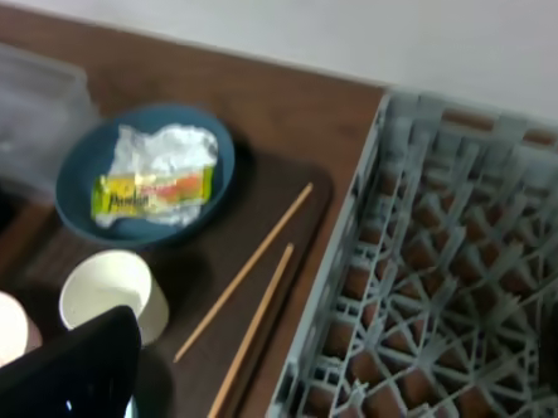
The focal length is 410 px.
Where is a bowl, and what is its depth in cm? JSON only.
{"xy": [131, 233], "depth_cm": 47.0}
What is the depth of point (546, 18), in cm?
47.8
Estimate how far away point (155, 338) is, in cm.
40.7
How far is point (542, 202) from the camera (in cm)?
49.6
